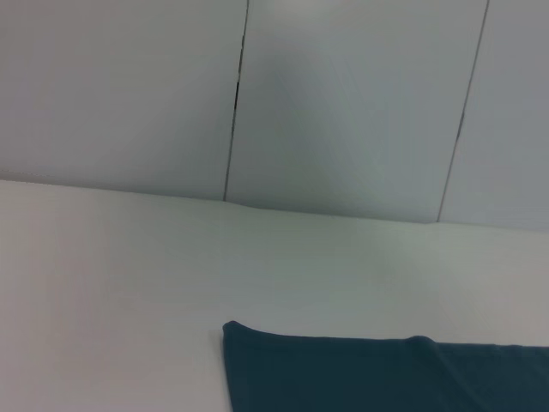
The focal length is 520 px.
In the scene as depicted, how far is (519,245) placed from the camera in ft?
2.981

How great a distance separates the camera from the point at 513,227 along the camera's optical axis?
101.5 centimetres

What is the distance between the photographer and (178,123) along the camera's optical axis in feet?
2.812

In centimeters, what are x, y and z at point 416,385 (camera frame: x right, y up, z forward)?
(12.2, -14.6, 43.5)

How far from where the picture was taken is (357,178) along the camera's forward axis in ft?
3.056

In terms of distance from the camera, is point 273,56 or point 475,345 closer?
point 475,345

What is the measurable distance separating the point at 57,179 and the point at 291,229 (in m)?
0.387

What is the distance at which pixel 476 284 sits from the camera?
0.694 m

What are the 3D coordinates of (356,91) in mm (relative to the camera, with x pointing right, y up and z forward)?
(148, 201, 888)

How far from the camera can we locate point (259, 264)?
0.647 meters

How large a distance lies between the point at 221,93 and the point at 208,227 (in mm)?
238

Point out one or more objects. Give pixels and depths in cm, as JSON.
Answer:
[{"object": "shirt", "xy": [343, 373], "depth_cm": 43.3}, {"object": "pale panelled wall", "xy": [343, 103], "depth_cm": 89.0}]

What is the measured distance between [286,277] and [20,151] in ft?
1.617

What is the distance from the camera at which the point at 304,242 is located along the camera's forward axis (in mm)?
760

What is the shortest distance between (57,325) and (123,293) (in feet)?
0.269

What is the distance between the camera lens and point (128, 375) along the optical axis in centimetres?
39.2

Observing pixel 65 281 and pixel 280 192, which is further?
pixel 280 192

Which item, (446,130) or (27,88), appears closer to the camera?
(27,88)
